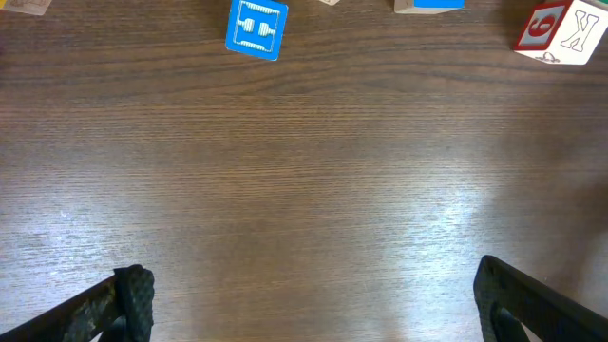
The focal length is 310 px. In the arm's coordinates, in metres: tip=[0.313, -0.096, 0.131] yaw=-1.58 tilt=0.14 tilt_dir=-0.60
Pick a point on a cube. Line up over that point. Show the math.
Cube: pixel (564, 29)
Where the gripper would land: (287, 153)
Error right in the picture ≈ 0.166 m
Error up in the picture ≈ 0.085 m
Picture right, in the arm's axes = (cos(yaw), sin(yaw)) = (cos(-1.58), sin(-1.58)) = (-0.009, -1.000)
Picture up, in the arm's axes = (-sin(yaw), cos(yaw)) = (1.000, -0.009)
Move = error right · picture right + error up · picture up = 0.166 · (-0.009, -1.000) + 0.085 · (1.000, -0.009) = (0.084, -0.167) m
Target = tip + move = (0.313, -0.096) + (0.084, -0.167) = (0.397, -0.263) m
Length of the move = √(0.084² + (-0.167)²) = 0.187 m
Lined up to begin with (within 0.02 m)? 0.187 ≥ 0.02, so no
